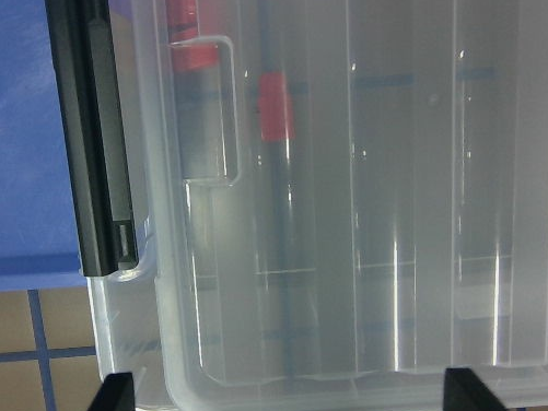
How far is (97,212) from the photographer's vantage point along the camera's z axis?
0.294 m

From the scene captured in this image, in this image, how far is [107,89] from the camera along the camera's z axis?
287 mm

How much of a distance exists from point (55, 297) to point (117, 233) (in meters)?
0.222

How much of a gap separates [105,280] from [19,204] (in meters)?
0.208

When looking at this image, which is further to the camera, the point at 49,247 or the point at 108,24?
the point at 49,247

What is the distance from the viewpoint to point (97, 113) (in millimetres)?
287

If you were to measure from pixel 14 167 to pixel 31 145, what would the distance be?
0.026 metres

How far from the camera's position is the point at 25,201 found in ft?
1.503

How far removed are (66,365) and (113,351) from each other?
21.8cm

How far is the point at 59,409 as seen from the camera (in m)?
0.503

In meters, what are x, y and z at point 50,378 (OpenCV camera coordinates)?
(-0.222, 0.173, 0.496)

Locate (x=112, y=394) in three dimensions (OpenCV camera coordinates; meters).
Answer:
(-0.042, 0.049, 0.131)

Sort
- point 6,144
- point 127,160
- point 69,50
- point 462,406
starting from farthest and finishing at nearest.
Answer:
1. point 6,144
2. point 127,160
3. point 69,50
4. point 462,406

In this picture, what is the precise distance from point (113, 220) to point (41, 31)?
234 mm

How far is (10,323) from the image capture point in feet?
1.579

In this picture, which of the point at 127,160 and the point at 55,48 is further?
the point at 127,160

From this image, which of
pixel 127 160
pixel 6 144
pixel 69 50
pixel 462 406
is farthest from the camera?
pixel 6 144

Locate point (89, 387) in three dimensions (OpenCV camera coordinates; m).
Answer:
(-0.185, 0.183, 0.501)

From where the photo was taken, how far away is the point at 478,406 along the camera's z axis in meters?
0.127

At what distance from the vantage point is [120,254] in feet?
1.005

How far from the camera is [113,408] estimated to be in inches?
4.86

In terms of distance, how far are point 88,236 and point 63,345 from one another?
0.818 feet

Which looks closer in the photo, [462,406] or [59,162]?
[462,406]
